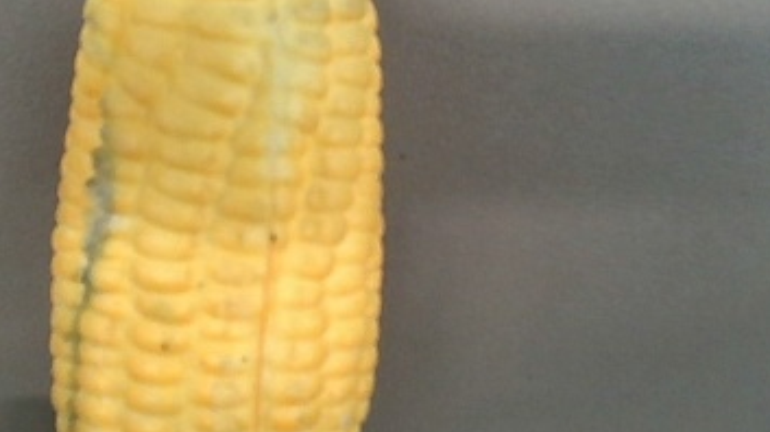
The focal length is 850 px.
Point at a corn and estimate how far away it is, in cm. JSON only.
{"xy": [221, 177], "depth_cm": 10.4}
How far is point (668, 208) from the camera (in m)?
0.15
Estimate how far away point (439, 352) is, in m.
0.16
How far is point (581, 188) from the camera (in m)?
0.15
